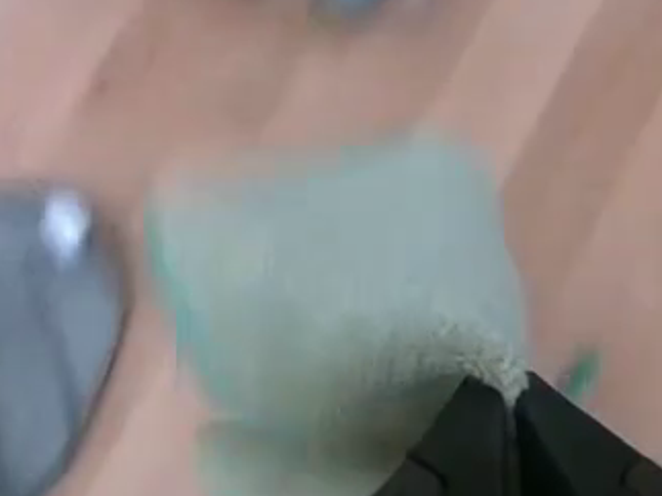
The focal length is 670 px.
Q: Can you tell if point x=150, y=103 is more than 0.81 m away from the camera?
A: Nope.
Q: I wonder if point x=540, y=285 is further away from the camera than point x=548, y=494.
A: Yep.
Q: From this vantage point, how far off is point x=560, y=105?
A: Point x=560, y=105 sits about 0.310 m away.
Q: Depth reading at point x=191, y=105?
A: It's roughly 0.323 m from the lens.
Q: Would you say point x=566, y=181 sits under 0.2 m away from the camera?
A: Nope.
